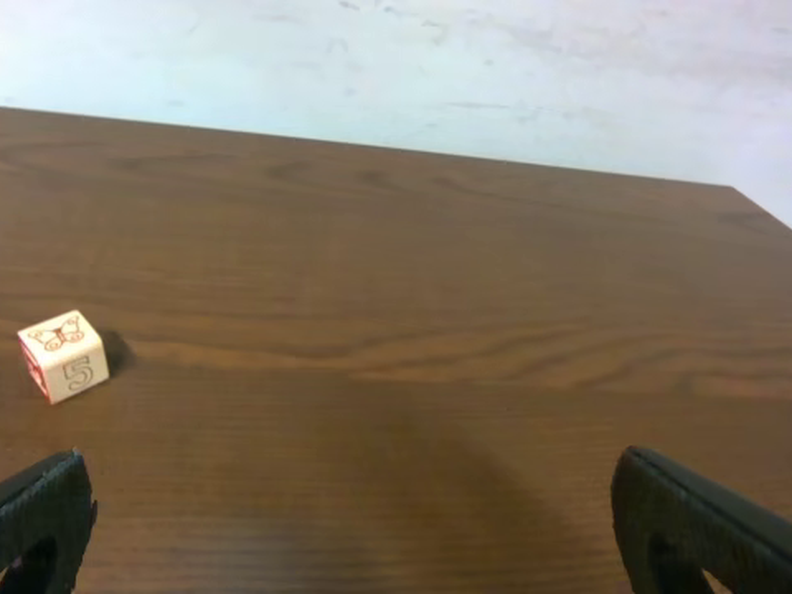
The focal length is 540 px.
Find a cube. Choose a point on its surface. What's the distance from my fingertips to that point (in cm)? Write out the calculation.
Where the fingertips would meet: pixel (342, 491), depth ≈ 9.5 cm
Cube: pixel (63, 352), depth ≈ 25.7 cm
Forward = object depth - fingertip depth = 25.7 - 9.5 = 16.2 cm
Right of the fingertips ≈ -13.5 cm
Down from the fingertips ≈ -0.7 cm
Total distance = √(forward² + right² + down²) = √(16.2² + (-13.5)² + (-0.7)²) = 21.1 cm
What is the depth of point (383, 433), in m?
0.28
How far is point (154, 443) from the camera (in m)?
0.26
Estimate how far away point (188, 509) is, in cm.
23.5
